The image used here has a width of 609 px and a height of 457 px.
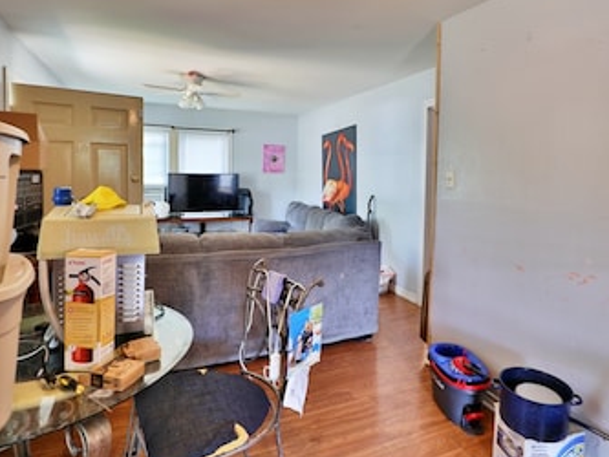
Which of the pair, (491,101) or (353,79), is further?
(353,79)

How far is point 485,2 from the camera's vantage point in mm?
1918

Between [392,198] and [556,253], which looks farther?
[392,198]

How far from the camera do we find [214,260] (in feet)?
8.02

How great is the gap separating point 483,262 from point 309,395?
1.22 m

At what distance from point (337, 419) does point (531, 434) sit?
2.95ft

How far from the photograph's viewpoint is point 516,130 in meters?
1.82

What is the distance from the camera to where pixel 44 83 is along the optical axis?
12.2ft

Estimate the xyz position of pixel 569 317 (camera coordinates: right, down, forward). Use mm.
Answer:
(1165, 373, 1675)

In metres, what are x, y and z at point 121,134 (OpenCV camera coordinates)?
(-1.53, -0.82, 3.28)

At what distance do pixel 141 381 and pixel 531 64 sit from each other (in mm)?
2019

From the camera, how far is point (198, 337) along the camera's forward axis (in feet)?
8.19

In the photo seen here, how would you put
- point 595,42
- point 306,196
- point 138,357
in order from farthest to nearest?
point 306,196, point 595,42, point 138,357

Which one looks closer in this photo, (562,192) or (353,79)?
(562,192)

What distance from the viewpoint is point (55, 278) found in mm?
1157

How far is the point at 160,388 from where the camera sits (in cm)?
149

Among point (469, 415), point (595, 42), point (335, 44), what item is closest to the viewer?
point (595, 42)

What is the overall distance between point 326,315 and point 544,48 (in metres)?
2.08

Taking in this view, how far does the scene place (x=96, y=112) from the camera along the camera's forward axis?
3128 millimetres

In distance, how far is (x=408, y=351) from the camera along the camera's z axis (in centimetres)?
279

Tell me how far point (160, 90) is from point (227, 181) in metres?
1.70

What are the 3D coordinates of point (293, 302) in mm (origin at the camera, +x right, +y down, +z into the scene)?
(-32, 255, 1431)

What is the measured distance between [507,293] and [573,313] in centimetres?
32
